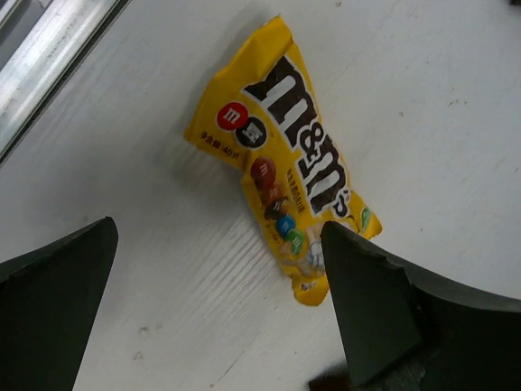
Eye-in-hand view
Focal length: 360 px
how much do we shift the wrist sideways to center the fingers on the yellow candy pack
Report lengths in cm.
right 1.6 centimeters
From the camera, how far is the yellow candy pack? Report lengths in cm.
14.3 centimeters
